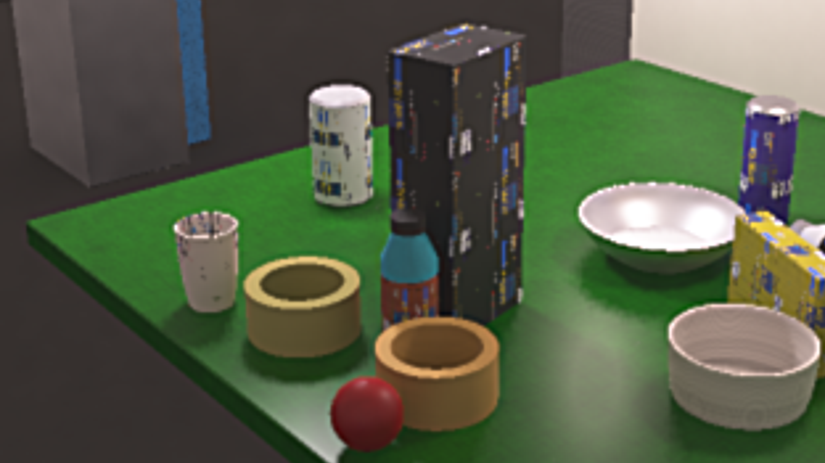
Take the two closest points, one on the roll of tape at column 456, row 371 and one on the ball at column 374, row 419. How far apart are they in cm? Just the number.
1.0
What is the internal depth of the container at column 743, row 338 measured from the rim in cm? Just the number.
4.8
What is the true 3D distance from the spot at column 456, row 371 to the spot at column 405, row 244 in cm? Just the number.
12.8
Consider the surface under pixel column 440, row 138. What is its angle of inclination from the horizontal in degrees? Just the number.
90
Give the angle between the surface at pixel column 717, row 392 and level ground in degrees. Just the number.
86
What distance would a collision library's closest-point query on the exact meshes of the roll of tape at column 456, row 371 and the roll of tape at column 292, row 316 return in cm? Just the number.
6.7
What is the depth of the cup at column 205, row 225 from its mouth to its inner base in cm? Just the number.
7.7
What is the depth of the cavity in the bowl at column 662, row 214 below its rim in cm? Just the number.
3.6
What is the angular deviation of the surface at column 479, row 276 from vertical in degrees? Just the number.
0
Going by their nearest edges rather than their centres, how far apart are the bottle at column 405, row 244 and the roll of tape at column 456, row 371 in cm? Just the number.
1.0
